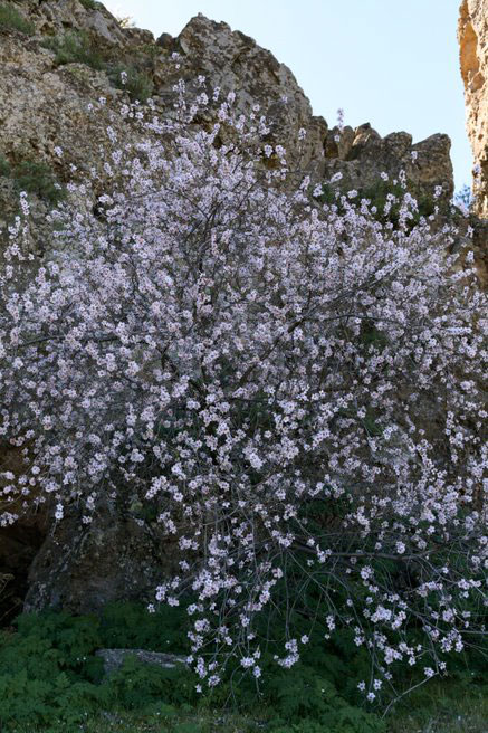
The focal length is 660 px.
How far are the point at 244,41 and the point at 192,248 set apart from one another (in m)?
11.3

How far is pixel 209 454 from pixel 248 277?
240 centimetres

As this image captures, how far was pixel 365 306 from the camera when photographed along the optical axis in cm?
854

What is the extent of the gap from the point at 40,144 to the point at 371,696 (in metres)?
10.5

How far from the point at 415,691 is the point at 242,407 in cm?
352

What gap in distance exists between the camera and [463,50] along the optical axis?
26.8 meters

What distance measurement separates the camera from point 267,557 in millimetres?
6453

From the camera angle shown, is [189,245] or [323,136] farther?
[323,136]

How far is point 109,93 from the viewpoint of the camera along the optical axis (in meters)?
14.0

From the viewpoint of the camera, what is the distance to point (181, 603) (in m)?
7.64

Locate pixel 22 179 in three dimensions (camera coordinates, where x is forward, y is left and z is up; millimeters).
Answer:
(11211, 3730, 3155)

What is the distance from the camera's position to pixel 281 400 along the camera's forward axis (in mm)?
6883

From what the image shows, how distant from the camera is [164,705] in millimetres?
5801

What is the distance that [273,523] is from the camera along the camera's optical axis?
695cm

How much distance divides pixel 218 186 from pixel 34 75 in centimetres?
737

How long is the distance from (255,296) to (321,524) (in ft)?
9.52

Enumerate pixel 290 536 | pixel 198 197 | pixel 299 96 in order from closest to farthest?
1. pixel 290 536
2. pixel 198 197
3. pixel 299 96

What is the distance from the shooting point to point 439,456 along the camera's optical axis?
11570mm

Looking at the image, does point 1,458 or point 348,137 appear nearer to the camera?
point 1,458

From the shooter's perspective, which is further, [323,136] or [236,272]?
[323,136]

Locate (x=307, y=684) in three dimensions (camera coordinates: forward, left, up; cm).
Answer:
(633, -61, -303)

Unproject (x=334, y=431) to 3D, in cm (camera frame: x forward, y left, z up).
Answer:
(844, -115, -83)

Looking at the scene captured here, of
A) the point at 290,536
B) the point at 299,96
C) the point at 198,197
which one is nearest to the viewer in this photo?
the point at 290,536
